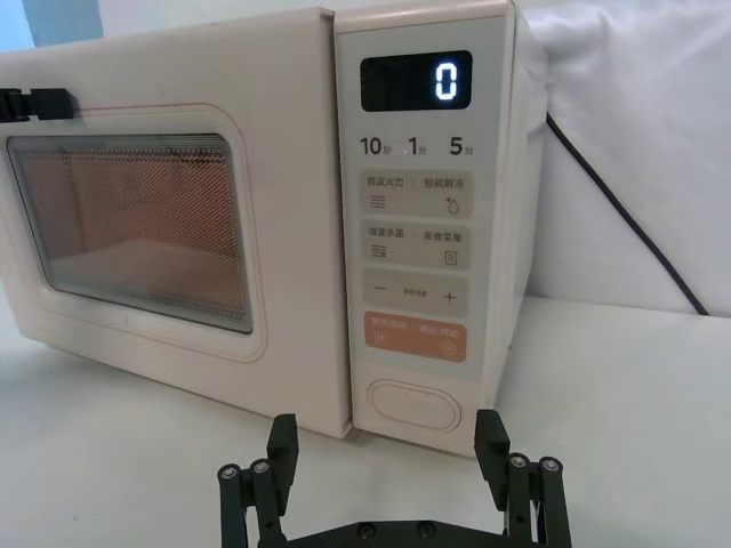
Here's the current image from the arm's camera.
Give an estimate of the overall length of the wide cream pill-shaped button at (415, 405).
approx. 5.6 cm
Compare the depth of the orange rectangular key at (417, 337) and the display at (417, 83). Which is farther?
the orange rectangular key
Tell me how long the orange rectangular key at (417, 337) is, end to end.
approx. 5.7 cm
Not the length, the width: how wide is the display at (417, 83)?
approx. 2.4 cm
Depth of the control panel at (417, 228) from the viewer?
approx. 22.6 cm
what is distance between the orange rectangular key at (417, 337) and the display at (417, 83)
approx. 12.9 cm
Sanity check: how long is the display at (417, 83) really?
approx. 5.1 cm
